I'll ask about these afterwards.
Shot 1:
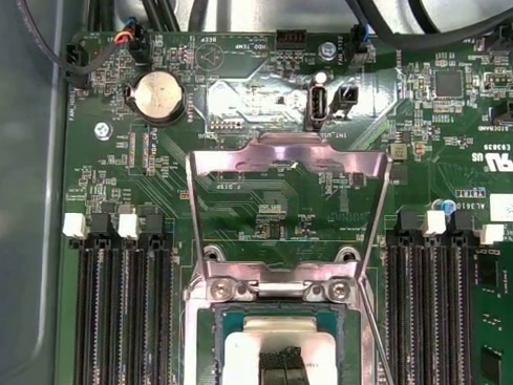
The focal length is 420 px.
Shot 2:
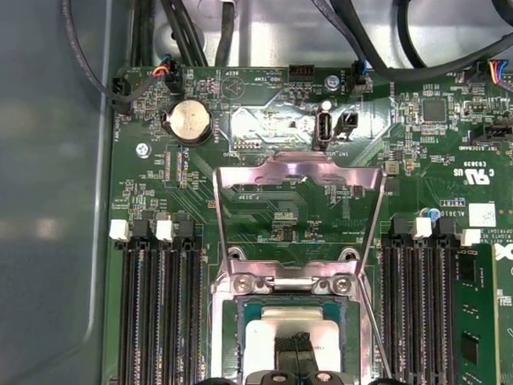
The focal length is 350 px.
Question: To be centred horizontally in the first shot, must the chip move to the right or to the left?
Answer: Left.

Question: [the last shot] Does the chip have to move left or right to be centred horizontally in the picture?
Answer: Left.

